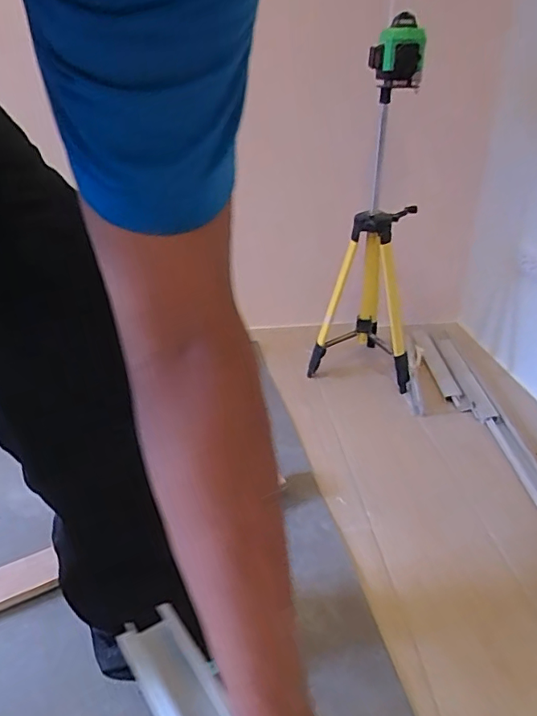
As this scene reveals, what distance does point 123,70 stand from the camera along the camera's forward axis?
216mm

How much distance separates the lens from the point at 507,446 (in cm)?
105.8

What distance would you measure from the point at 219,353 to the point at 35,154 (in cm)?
31.2

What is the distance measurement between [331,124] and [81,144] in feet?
3.90

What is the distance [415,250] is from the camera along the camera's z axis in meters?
1.49

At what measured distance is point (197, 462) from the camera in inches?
12.37

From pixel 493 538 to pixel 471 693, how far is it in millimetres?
280

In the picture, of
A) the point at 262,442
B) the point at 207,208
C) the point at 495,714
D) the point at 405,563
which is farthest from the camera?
the point at 405,563

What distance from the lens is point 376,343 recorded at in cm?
140.6

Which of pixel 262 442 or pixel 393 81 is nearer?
pixel 262 442

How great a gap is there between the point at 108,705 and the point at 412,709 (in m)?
0.39

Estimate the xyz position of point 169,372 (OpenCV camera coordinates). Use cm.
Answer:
(-6.0, 0.9, 31.5)

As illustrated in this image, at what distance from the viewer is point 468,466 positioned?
1051mm

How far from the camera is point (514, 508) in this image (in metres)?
0.95

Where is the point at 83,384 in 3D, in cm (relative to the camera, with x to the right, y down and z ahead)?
(-17.8, 2.6, 49.9)

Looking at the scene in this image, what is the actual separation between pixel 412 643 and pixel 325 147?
110.3cm

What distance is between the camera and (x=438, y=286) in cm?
142.8

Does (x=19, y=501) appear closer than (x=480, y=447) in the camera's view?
Yes

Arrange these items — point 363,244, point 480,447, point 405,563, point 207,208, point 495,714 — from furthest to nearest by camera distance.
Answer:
point 363,244 > point 480,447 > point 405,563 > point 495,714 > point 207,208

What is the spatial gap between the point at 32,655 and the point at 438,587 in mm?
607

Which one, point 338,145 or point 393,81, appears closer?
point 393,81

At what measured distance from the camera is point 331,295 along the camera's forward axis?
1250 millimetres

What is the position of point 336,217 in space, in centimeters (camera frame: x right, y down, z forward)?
(16.5, -34.0, 125.7)
